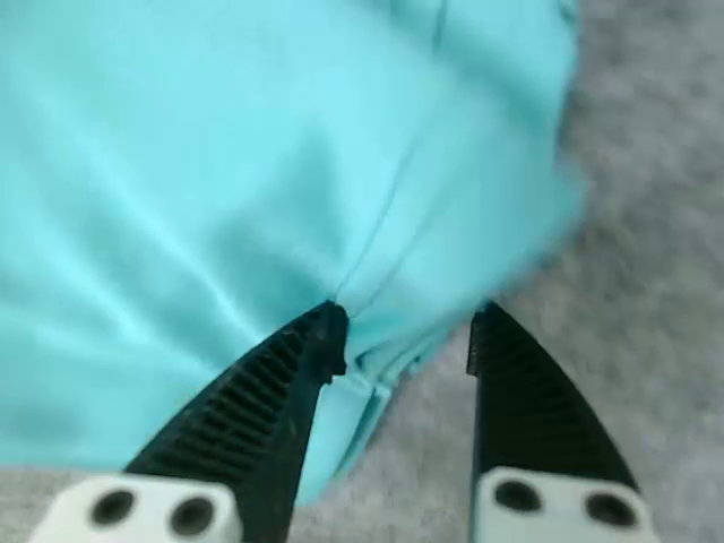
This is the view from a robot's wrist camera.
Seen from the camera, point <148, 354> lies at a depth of 15 cm.
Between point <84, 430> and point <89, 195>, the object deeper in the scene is point <84, 430>.
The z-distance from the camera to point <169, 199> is 12 cm.
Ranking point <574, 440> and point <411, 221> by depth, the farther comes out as point <411, 221>.
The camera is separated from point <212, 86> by 11 cm.
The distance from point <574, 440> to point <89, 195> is 12 cm.
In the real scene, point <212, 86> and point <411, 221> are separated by 5 cm, point to point.
